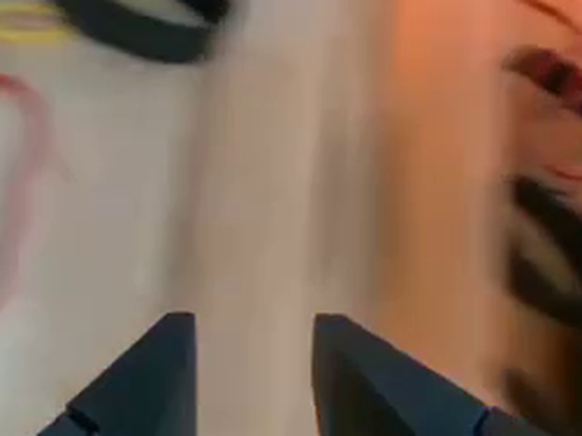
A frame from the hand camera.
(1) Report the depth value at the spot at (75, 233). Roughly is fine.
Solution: about 0.20 metres
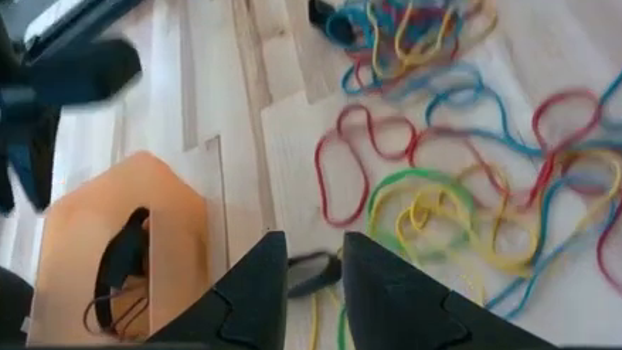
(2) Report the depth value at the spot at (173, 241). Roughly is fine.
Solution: about 0.31 metres
